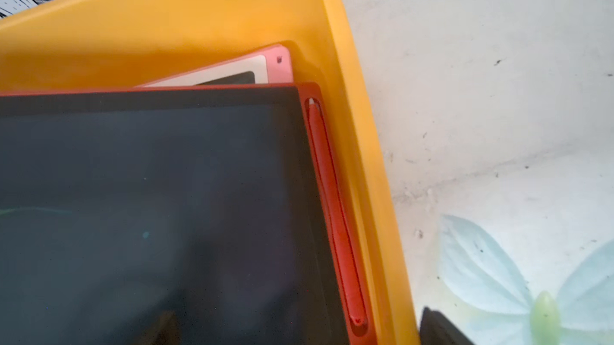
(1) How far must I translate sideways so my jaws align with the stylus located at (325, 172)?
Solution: Right by 0.013 metres
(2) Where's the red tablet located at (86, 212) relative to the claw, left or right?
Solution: Left
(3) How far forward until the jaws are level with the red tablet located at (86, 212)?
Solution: 0.038 metres
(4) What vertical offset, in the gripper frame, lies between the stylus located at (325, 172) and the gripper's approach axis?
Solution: Up by 0.008 metres
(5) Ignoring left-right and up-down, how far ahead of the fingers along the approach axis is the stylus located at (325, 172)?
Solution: 0.080 metres
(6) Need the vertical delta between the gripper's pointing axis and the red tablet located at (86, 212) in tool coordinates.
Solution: Up by 0.013 metres
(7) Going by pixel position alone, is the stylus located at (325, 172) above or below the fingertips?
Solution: Above
